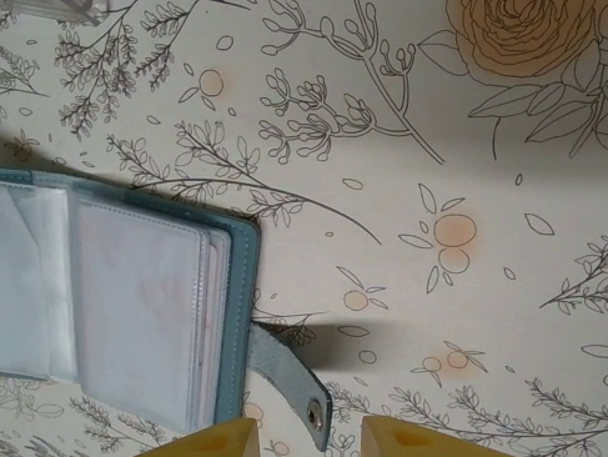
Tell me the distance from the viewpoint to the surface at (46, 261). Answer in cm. 20.3 cm from the camera.
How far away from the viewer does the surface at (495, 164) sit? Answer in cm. I'd estimate 14.4 cm.
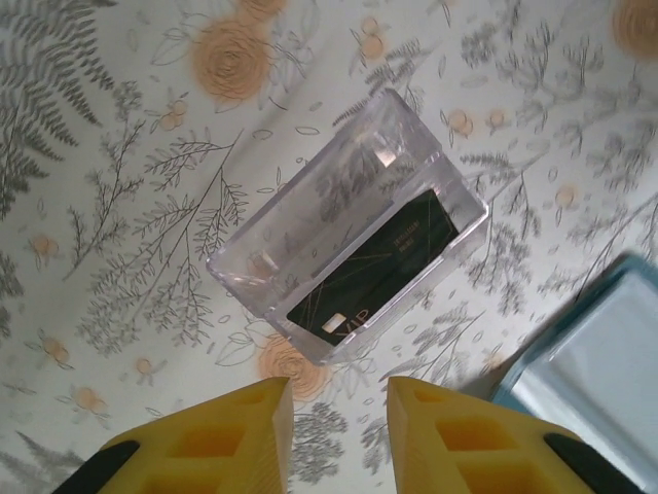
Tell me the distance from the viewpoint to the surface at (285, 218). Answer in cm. 22.2 cm from the camera.
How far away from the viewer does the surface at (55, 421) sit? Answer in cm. I'd estimate 24.1 cm.
